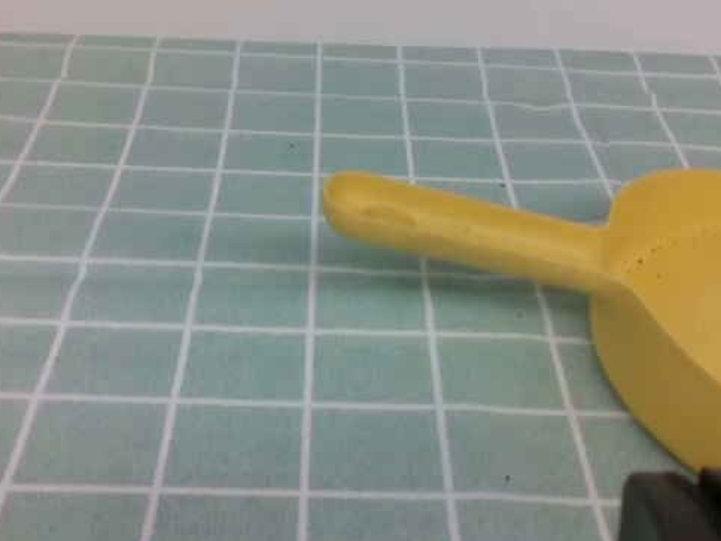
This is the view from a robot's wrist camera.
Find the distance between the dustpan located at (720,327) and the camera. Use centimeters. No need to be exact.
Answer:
39
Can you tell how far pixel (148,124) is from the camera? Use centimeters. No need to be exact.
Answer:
52
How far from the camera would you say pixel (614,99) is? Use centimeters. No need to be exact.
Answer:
57
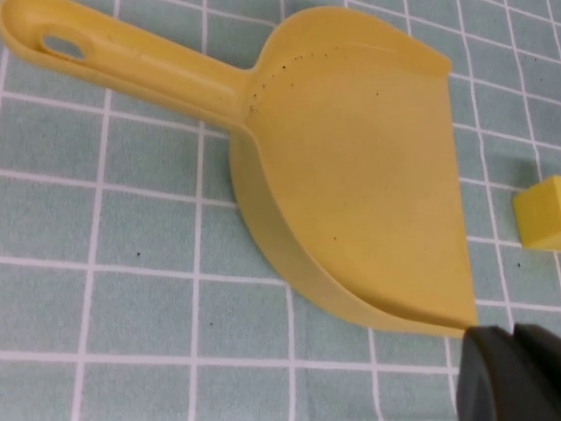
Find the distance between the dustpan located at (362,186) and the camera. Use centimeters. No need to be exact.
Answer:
36
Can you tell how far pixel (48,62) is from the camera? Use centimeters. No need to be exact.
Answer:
24
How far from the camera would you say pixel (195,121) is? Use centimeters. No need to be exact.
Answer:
34
